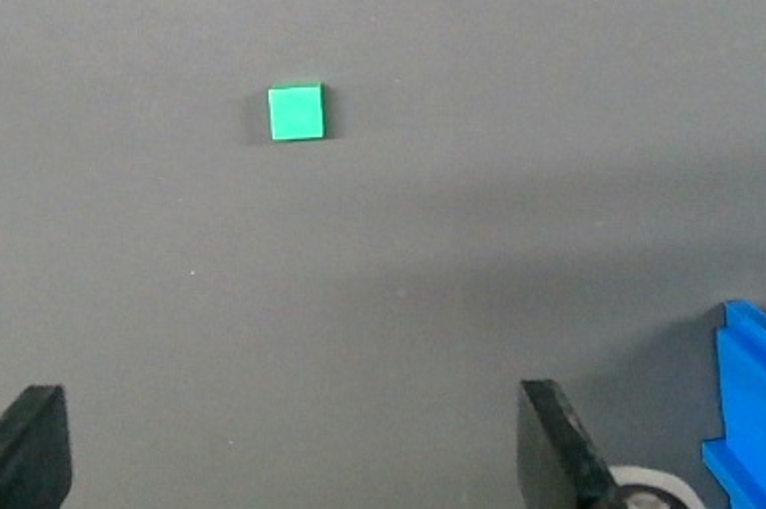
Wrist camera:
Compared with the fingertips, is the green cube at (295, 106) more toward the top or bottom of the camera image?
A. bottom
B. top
B. top
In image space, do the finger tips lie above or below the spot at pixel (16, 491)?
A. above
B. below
A. above
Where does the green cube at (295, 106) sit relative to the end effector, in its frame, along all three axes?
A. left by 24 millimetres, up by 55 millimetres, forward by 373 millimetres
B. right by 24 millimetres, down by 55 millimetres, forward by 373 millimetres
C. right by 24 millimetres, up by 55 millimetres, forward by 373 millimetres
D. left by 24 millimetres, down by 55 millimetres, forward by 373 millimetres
A. left by 24 millimetres, up by 55 millimetres, forward by 373 millimetres
